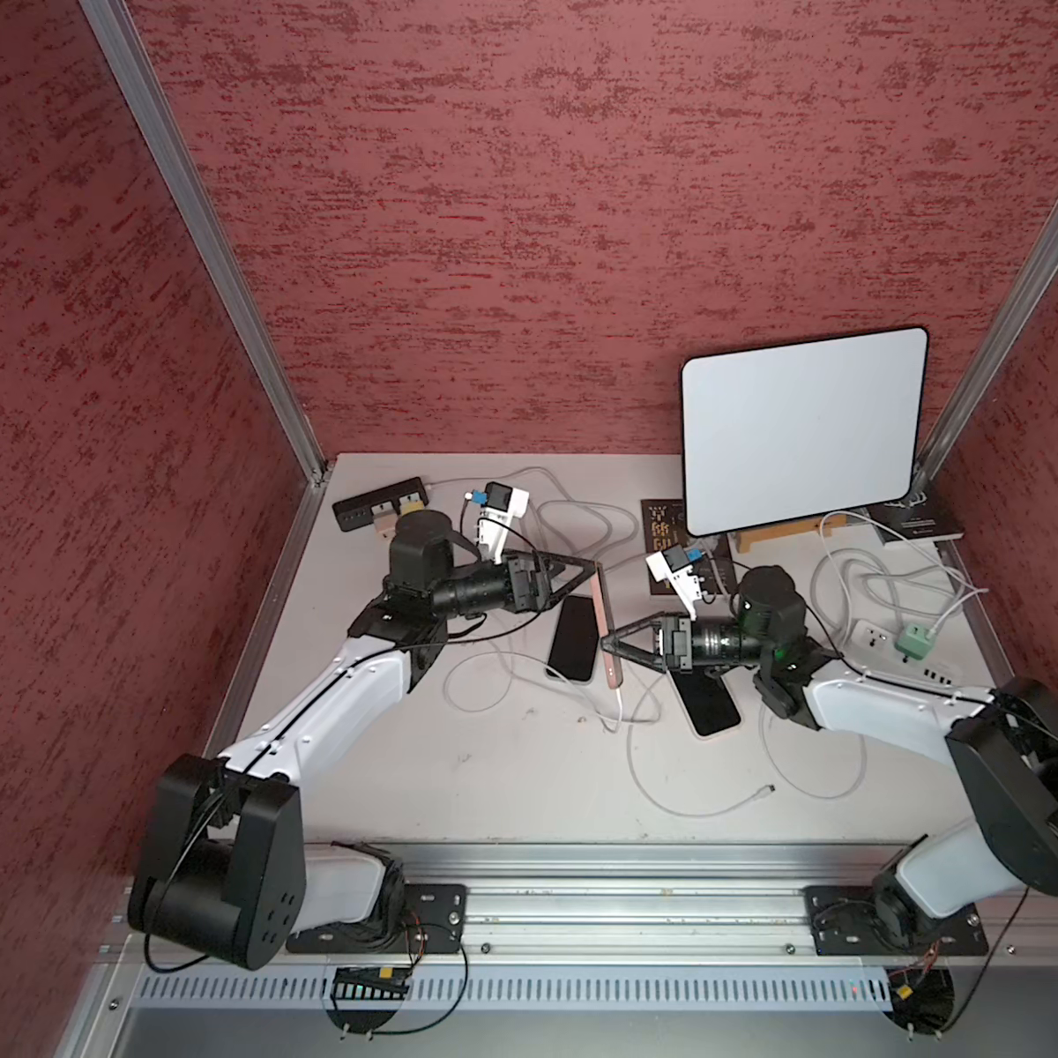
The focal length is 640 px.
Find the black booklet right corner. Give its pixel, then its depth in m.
(919, 517), 1.143 m
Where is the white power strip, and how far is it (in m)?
(866, 642), 0.966 m
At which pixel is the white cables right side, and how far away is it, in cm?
(860, 555), 111.2 cm
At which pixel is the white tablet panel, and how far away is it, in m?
(840, 418), 1.043 m
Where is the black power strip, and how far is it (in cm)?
(355, 512), 111.5 cm
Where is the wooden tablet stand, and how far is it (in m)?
(744, 540), 1.081 m
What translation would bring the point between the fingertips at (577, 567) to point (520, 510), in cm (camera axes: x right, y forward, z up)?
-6.4, -4.4, 6.8
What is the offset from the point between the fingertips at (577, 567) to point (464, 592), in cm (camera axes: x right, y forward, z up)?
-12.0, -8.3, -2.1
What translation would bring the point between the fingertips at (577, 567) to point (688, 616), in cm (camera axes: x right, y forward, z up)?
12.5, -6.8, -5.0
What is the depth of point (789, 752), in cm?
89.0
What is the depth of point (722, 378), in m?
0.945
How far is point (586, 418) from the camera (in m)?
1.191
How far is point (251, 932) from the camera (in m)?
0.410
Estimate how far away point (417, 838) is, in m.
0.817
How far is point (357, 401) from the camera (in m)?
1.160
